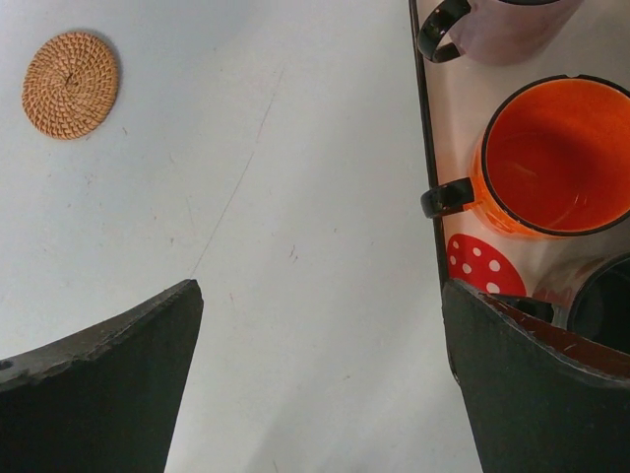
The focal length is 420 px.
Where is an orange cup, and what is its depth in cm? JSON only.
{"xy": [563, 168], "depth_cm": 29.7}
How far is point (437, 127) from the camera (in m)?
0.32
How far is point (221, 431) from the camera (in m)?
0.34
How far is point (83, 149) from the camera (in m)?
0.38
